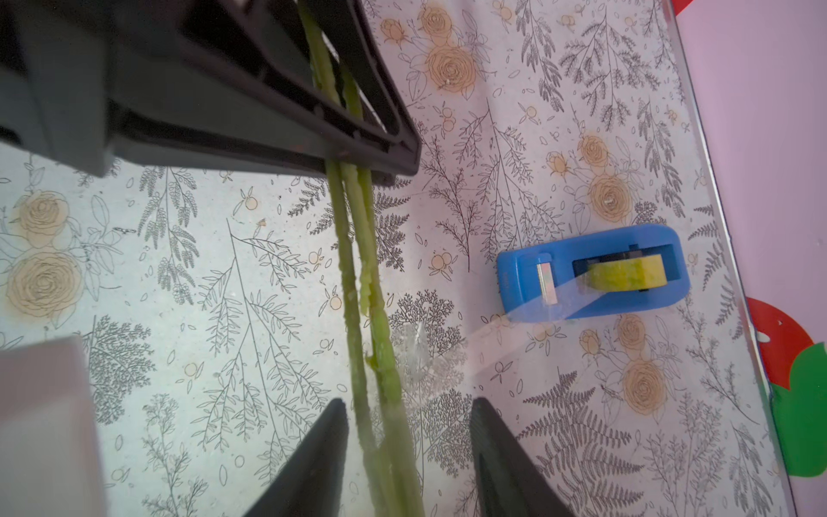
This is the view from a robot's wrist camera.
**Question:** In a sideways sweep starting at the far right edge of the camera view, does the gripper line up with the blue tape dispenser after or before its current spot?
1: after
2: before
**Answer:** 2

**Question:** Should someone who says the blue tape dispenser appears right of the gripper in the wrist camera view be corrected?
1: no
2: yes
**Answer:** 1

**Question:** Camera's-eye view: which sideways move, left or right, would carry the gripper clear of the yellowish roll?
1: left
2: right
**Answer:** 1

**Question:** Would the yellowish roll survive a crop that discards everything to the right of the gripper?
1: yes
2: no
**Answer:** 2

